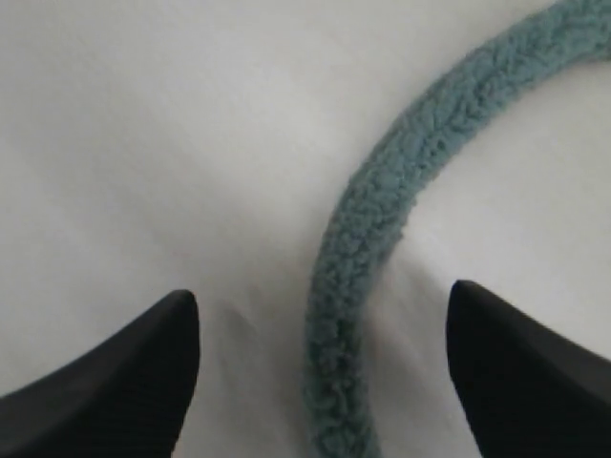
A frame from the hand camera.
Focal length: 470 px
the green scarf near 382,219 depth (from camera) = 0.145 meters
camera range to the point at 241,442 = 0.154 meters
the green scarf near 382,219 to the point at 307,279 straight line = 0.033 meters
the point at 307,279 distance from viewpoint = 0.157 meters
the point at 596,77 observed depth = 0.159 meters
